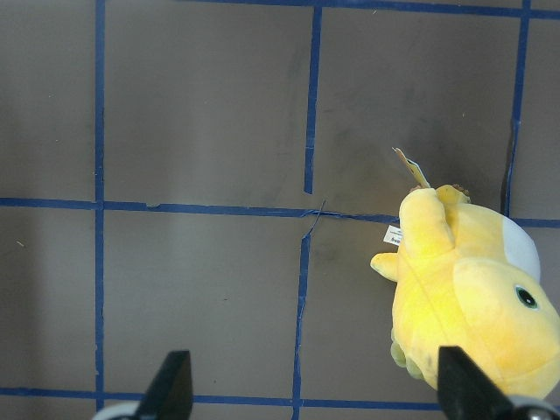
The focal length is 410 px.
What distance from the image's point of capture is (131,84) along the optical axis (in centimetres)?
45.8

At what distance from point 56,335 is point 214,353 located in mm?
192

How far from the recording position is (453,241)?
1.118ft

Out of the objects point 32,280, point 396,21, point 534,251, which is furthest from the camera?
point 32,280

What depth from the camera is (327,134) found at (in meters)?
0.46

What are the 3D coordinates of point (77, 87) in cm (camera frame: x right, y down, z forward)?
(-23.0, -14.1, 45.8)

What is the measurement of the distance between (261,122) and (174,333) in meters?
0.27

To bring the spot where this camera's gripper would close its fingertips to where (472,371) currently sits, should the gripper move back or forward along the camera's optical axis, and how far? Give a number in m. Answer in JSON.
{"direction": "back", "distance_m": 0.036}

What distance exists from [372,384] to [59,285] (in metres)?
0.40

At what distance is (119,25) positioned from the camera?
45.1 centimetres

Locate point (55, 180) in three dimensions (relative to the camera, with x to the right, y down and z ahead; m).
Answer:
(-0.261, -0.036, 0.469)

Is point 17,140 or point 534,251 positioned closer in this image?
point 534,251

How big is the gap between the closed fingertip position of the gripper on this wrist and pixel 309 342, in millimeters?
346

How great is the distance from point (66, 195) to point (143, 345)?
0.20 meters

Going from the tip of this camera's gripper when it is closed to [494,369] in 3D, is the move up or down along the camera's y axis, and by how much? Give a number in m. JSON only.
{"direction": "down", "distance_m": 0.051}

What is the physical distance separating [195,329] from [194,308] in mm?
26

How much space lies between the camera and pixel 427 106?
1.514 feet

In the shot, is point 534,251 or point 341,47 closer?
point 534,251

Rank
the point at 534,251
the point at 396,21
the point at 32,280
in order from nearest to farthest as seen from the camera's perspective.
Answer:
the point at 534,251 → the point at 396,21 → the point at 32,280

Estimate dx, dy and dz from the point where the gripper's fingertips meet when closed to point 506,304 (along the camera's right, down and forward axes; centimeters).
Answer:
(14.4, 0.7, 12.1)

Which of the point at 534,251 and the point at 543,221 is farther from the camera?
the point at 543,221

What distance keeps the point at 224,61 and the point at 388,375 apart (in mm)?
419

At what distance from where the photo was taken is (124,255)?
1.571 feet

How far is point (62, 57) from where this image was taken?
1.490 ft

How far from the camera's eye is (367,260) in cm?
48.0

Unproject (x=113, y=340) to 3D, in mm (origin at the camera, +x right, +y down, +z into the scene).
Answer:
(-203, 156, 490)

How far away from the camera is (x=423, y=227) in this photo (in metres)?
0.35
